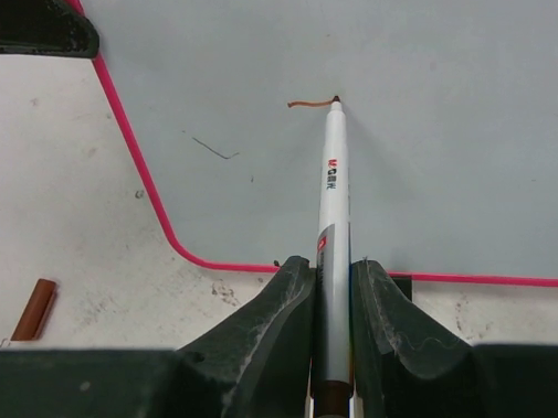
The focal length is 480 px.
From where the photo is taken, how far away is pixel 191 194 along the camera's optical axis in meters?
0.263

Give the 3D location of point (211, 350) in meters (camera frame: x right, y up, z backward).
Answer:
(-0.010, -0.022, -0.078)

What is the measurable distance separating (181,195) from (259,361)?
0.666 feet

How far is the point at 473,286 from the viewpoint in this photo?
27.3 centimetres

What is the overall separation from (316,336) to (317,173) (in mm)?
127

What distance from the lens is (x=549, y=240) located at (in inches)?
8.82

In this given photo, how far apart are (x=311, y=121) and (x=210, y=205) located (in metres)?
0.080

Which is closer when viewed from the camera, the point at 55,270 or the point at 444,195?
the point at 444,195

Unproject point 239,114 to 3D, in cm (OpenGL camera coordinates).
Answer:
(-1.7, 4.3, -22.3)

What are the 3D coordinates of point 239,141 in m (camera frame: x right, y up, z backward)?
(-0.018, 0.032, -0.233)

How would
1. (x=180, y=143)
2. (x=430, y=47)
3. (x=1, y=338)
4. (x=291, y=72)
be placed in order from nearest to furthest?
(x=430, y=47) → (x=291, y=72) → (x=180, y=143) → (x=1, y=338)

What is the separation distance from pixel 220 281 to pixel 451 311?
146 mm

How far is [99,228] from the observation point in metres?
0.354

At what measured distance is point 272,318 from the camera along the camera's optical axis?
9.4 centimetres

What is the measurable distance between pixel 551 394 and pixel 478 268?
238 mm

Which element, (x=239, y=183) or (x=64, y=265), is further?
(x=64, y=265)

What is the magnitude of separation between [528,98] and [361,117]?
0.069 meters

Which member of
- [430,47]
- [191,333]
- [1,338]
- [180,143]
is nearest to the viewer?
[430,47]

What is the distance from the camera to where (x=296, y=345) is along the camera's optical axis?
0.291 feet

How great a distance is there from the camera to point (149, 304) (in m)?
0.323

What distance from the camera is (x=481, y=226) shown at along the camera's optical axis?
0.752 feet

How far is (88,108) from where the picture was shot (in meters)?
0.398

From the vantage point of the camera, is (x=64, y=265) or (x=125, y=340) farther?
(x=64, y=265)
